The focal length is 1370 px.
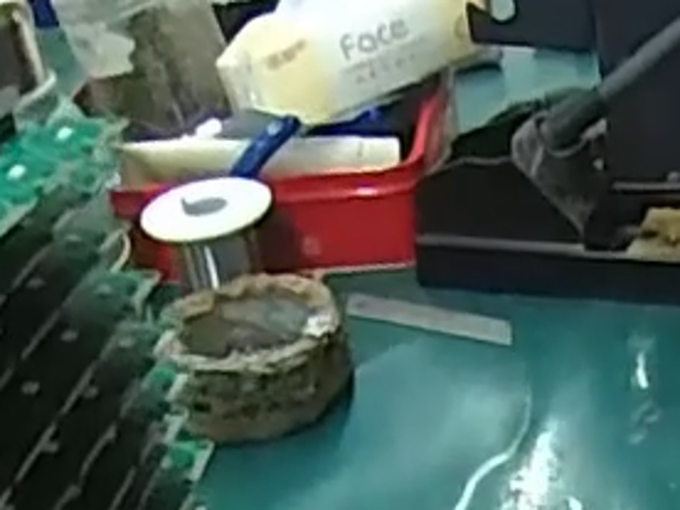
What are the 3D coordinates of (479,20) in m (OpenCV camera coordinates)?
(0.069, -0.115, 0.674)

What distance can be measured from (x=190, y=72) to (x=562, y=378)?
0.31m

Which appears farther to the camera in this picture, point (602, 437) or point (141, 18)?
point (141, 18)

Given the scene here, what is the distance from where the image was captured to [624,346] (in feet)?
2.03

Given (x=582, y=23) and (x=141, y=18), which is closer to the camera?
(x=582, y=23)

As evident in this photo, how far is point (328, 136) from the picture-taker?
0.73 m

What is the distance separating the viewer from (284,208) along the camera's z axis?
70.5cm

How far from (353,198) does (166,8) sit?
177 millimetres

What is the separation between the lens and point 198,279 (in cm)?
66.7

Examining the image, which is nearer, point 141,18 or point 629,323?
point 629,323

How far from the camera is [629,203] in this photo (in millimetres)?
687

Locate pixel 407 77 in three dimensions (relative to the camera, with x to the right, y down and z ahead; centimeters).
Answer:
(3.7, -9.7, 74.9)

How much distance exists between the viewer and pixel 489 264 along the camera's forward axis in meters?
0.67

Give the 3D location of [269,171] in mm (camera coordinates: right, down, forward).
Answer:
(-36, -43, 710)

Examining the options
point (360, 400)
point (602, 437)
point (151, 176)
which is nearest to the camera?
point (602, 437)

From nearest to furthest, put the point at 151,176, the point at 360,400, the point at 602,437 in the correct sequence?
the point at 602,437 → the point at 360,400 → the point at 151,176

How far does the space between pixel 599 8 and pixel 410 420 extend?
226 millimetres

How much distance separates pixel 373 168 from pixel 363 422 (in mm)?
154

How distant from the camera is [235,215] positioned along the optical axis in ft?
2.19

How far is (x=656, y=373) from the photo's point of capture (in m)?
0.60

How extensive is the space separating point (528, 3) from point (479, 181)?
9.0 centimetres

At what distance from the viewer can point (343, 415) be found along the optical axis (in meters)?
0.61

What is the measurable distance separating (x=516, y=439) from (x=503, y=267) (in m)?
0.12
